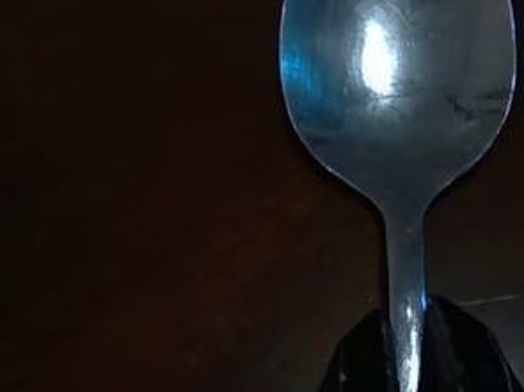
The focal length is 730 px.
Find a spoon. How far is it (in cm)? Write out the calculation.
Location: (396, 27)
Edges: (299, 136), (496, 136)
Size in the image = 496 - 299 = 197 px
Physical size ≈ 3.1 cm
Distance from the camera = focal length × physical size / size in the image = 730 × 3.1 / 197 = 11.5 cm
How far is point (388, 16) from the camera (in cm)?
11.8
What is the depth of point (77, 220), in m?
0.120
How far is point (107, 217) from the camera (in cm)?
12.0
